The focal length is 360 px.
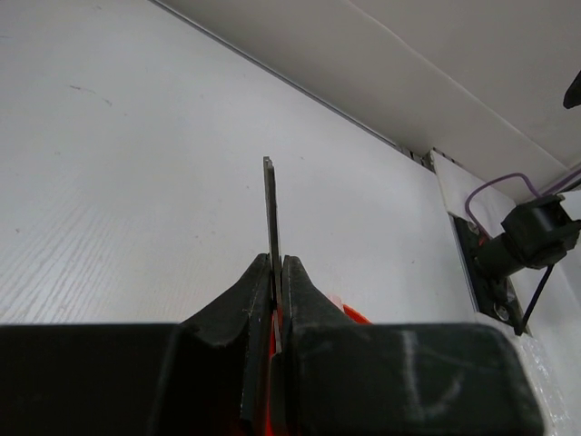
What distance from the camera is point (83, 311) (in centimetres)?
25.4

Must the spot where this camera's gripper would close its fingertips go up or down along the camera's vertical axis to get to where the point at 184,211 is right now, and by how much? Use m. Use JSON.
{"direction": "up", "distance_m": 0.028}

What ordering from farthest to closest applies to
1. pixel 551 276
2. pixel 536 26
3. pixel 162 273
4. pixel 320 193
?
pixel 551 276
pixel 536 26
pixel 320 193
pixel 162 273

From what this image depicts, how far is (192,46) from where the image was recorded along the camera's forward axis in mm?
534

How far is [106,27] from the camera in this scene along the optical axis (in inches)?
17.88

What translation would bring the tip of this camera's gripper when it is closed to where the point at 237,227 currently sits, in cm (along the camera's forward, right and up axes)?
(22.4, -5.3, 1.2)

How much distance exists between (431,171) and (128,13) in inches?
24.12

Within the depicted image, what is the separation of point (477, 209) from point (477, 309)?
0.896ft

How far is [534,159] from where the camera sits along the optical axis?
0.78m

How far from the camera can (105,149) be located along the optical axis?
1.133ft

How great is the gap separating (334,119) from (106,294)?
1.610ft

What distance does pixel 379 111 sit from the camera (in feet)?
2.40

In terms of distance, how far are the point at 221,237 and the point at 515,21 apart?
2.031 ft

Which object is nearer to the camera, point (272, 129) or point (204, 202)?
point (204, 202)

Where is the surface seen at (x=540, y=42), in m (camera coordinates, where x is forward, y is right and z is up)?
(0.613, 0.431, 0.315)

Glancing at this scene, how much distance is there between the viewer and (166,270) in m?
0.31

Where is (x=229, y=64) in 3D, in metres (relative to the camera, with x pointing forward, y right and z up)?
(0.559, -0.101, 0.250)

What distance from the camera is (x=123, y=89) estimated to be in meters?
0.41

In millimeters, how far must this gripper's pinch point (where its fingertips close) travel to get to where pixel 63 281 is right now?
198

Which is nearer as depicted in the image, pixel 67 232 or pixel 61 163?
pixel 67 232

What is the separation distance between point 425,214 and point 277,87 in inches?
13.06

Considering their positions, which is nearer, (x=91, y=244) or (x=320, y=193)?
(x=91, y=244)

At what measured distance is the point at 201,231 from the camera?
0.35m

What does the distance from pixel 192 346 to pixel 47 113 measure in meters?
0.39

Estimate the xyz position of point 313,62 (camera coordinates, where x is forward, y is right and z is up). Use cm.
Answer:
(67.1, 3.9, 30.5)

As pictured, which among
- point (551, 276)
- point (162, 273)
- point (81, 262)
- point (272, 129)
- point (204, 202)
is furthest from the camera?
point (551, 276)

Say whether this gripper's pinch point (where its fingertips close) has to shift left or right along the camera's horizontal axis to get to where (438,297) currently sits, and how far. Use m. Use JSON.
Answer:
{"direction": "right", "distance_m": 0.208}
